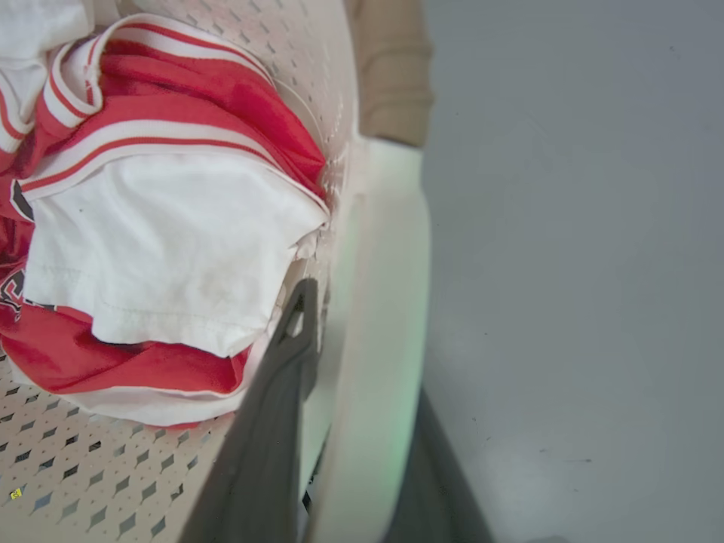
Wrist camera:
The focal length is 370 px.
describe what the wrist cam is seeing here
A close view of a perforated off-white basket holding red and white striped clothing, with dark gripper fingers straddling its rim and a plain grey surface to the right.
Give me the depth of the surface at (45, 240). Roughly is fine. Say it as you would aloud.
One hundred fifty-six millimetres
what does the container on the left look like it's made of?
It looks like light-coloured molded plastic with small diamond-shaped holes.
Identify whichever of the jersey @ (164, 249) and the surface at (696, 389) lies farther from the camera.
The surface at (696, 389)
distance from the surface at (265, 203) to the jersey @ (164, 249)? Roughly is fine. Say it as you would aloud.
Fifty-one millimetres
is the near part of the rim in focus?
no, it's quite blurry
